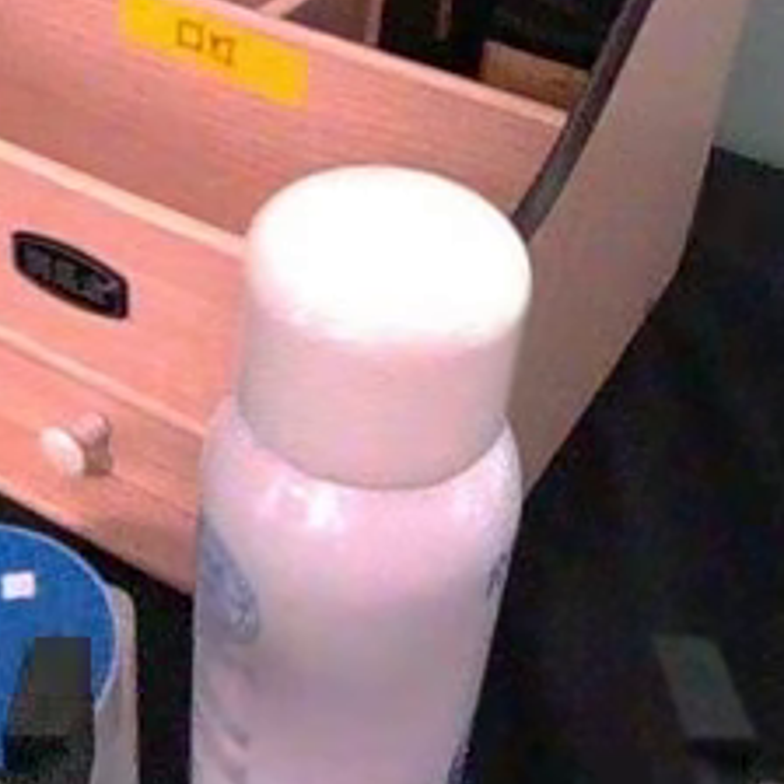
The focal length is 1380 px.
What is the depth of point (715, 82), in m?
0.366
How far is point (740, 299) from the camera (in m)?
0.401
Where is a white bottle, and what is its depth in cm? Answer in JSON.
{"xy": [358, 488], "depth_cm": 16.8}
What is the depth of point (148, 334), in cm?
28.1
